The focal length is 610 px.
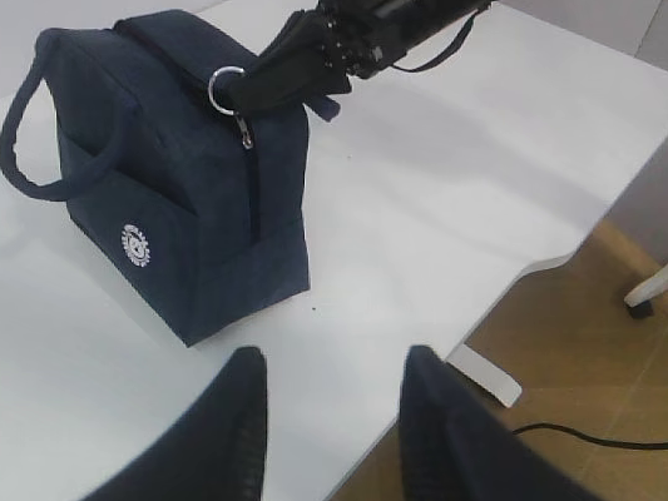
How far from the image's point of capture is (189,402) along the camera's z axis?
0.466 metres

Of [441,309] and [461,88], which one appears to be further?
[461,88]

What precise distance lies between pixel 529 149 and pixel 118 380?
0.489m

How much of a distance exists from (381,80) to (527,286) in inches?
34.92

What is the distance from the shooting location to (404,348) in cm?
51.1

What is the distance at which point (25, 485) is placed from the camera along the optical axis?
41.8 cm

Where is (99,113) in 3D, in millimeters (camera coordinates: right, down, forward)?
(-162, -95, 423)

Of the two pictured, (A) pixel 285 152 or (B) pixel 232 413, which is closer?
(B) pixel 232 413

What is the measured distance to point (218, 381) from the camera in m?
0.102

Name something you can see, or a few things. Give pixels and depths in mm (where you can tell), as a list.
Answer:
- bag (184, 222): 425 mm
- cable (608, 442)

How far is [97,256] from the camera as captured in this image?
1.797 ft

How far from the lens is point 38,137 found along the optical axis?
642 mm

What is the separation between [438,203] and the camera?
62.5cm

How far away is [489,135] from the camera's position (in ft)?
2.302

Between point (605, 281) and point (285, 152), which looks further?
point (605, 281)

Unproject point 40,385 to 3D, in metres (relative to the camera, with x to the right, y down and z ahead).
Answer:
(-0.219, 0.101, 0.465)

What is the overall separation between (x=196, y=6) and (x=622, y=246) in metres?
1.241

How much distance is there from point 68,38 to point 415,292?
339mm
